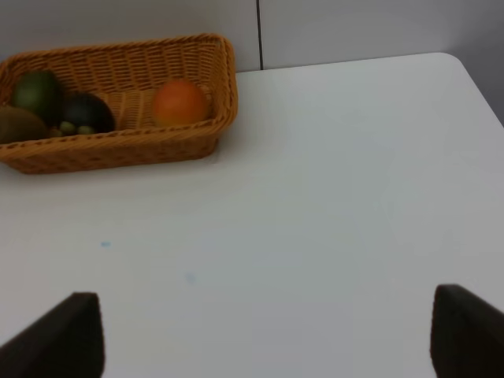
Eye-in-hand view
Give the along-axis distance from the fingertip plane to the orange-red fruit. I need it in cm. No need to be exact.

Roughly 44 centimetres

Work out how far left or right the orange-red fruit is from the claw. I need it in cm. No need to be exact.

8 centimetres left

